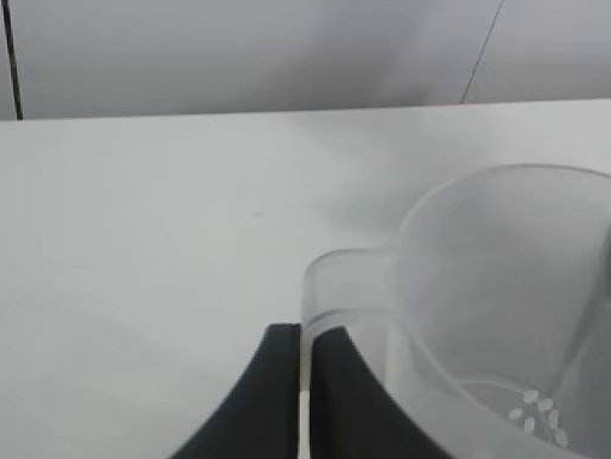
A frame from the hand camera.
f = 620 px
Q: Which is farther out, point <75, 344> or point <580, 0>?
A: point <580, 0>
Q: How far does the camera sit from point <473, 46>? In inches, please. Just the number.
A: 22.8
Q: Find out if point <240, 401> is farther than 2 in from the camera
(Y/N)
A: Y
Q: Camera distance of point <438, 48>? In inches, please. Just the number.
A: 22.2
